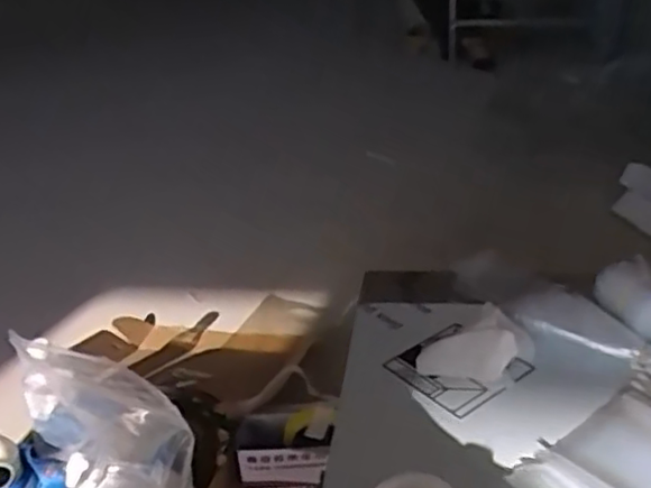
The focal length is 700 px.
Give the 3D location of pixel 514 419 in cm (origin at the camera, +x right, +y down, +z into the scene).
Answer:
(14.4, 13.3, 52.0)

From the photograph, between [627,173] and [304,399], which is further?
[627,173]

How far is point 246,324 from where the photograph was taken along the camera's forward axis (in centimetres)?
145.2

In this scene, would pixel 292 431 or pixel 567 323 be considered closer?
pixel 567 323

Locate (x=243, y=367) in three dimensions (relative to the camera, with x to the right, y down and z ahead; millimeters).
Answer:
(-148, 226, 1293)

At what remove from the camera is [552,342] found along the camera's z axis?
23.00 inches

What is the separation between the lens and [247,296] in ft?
4.992

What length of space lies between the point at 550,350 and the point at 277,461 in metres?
0.557

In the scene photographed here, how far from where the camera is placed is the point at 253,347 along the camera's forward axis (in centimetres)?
139.0

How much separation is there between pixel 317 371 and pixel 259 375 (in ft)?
0.366

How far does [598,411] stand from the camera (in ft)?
1.662

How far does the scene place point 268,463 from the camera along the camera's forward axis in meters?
1.022

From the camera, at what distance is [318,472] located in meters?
1.012

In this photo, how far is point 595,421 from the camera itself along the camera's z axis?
0.498 meters

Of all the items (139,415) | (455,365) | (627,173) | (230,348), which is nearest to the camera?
(455,365)

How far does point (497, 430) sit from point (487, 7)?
2445 mm

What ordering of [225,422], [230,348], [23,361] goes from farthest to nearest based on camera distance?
[230,348] > [225,422] > [23,361]

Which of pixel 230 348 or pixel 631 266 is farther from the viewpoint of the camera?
pixel 230 348

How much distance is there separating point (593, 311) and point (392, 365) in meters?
0.182

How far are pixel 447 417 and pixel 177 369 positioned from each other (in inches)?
33.09

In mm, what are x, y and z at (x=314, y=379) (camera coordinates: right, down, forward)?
(-17, 232, 1198)

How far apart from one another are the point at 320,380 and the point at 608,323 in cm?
69.5

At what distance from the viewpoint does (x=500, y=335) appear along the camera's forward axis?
1.754 ft
